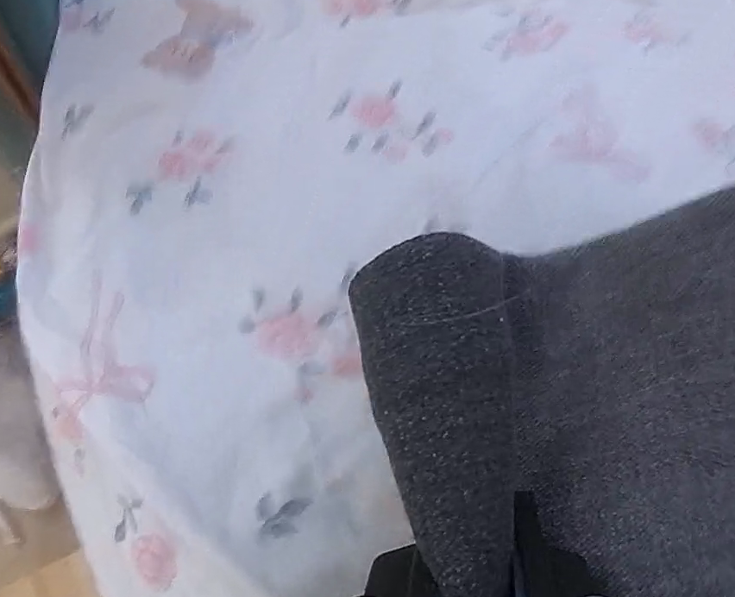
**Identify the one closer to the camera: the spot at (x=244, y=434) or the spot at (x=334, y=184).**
The spot at (x=244, y=434).

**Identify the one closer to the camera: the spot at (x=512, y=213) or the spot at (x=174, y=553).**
The spot at (x=174, y=553).

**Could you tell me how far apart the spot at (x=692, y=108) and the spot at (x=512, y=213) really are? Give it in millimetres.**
146 millimetres.

